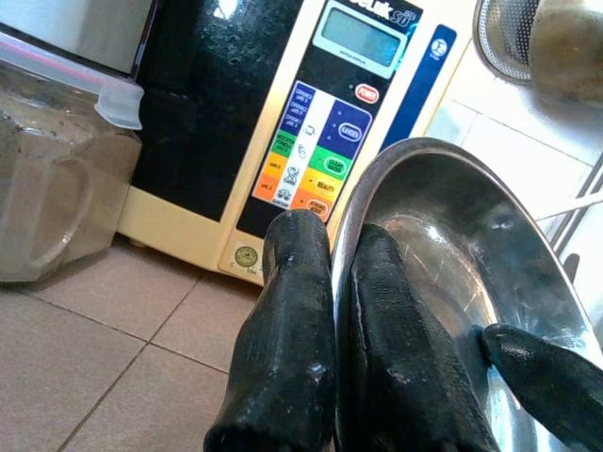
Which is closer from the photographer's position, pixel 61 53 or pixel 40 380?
pixel 40 380

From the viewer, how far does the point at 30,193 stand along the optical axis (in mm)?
215

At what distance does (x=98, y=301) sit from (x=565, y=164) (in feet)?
1.855

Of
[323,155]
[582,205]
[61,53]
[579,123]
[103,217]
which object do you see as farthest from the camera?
[579,123]

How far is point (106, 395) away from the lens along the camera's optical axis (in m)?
0.196

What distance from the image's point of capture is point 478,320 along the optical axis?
189mm

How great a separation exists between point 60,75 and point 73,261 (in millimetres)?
126

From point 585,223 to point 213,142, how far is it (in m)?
0.512

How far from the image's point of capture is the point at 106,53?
0.254m

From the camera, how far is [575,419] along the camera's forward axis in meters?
0.131

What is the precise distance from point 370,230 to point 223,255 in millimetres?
249

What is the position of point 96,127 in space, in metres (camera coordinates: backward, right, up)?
(-0.231, -0.128, 0.060)

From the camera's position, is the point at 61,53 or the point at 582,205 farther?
the point at 582,205

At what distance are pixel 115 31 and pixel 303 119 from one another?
14.5 centimetres

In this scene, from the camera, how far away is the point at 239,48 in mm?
293

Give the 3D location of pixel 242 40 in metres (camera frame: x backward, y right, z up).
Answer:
(-0.292, -0.048, 0.144)

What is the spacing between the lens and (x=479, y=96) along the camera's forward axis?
48.2 cm

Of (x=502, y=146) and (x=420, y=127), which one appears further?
(x=502, y=146)

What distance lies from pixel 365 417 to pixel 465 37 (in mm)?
327

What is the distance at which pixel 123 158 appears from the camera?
10.59 inches

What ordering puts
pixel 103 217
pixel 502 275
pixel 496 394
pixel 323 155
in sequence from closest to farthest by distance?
pixel 496 394
pixel 502 275
pixel 103 217
pixel 323 155

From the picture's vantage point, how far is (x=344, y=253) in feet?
0.269

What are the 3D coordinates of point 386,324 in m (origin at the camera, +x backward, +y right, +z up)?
(-0.063, 0.014, -0.016)
